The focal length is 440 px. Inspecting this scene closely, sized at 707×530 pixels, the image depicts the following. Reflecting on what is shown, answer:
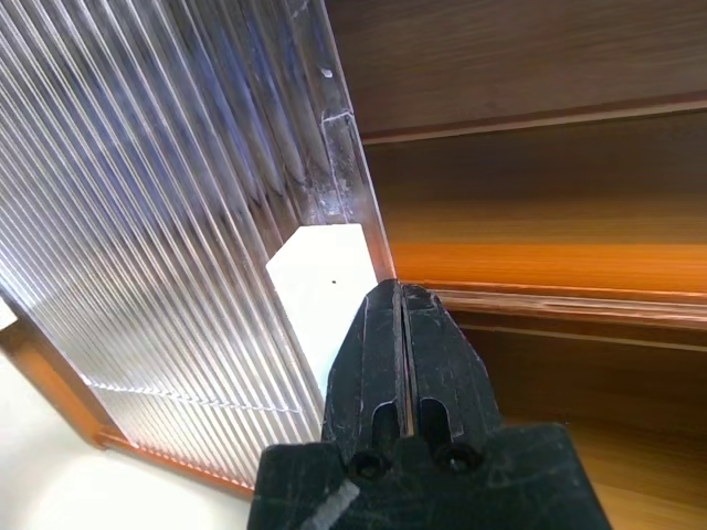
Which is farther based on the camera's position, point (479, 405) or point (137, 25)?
point (137, 25)

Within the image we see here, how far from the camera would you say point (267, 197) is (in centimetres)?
13.8

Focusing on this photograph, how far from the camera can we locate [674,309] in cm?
25.6

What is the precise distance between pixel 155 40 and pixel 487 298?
246 millimetres

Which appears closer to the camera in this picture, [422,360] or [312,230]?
[422,360]

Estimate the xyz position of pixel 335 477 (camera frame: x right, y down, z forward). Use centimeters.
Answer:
(-0.2, 3.0, 6.0)

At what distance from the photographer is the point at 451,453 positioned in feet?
0.204

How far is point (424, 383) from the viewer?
0.074 metres

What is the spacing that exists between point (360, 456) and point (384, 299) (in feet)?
0.142

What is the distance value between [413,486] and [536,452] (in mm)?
18

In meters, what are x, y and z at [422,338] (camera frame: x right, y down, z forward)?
(0.014, 0.014, 0.083)

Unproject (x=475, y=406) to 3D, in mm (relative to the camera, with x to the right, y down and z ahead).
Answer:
(20, 23, 69)

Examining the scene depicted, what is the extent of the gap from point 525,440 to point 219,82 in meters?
0.124

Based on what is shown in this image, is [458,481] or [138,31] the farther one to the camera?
[138,31]

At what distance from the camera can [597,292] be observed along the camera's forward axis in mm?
273

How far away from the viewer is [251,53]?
119mm

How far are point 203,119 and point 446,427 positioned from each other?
0.399 ft

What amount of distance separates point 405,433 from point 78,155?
202 millimetres

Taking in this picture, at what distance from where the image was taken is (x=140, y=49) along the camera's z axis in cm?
14.3

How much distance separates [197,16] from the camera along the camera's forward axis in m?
0.128

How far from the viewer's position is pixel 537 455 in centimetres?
6.0
